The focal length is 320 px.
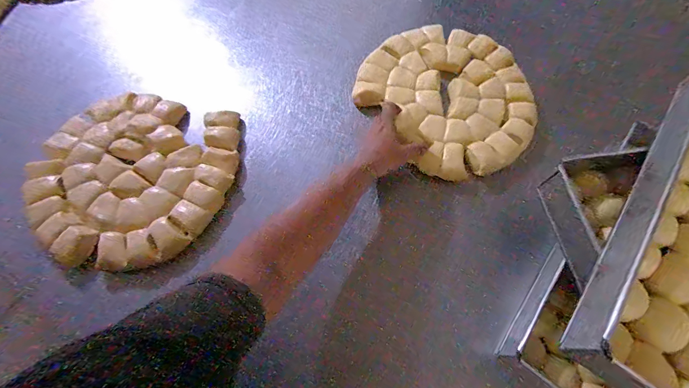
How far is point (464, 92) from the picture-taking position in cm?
54.7

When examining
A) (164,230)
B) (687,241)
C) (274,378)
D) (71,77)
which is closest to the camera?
(687,241)

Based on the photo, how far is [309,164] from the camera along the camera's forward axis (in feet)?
1.733

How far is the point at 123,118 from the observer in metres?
0.517

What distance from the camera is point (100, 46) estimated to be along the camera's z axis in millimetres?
770

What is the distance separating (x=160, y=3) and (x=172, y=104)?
1.495 feet

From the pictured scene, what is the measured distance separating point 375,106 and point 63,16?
71.3 centimetres

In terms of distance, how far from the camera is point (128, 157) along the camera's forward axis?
1.673 feet

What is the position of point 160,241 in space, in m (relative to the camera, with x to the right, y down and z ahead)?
(-0.262, 0.067, 0.457)

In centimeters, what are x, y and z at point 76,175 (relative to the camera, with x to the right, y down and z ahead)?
(-40.8, -2.8, 48.6)

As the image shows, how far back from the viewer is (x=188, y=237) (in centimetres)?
46.5

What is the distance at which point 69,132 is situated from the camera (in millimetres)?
535

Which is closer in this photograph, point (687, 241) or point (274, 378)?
point (687, 241)

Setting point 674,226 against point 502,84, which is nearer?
point 674,226

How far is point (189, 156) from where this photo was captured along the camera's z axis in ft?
1.634

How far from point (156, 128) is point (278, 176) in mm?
219

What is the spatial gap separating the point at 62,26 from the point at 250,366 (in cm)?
81.0

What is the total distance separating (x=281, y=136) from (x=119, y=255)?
294 millimetres

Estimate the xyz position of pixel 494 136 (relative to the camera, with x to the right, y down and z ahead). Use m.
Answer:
(0.240, -0.092, 0.513)

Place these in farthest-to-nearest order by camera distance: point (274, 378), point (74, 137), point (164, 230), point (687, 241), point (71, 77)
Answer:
point (71, 77) → point (74, 137) → point (164, 230) → point (274, 378) → point (687, 241)

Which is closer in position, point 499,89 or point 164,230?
point 164,230

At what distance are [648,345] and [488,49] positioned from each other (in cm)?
50.5

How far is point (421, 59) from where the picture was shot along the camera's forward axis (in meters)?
0.589
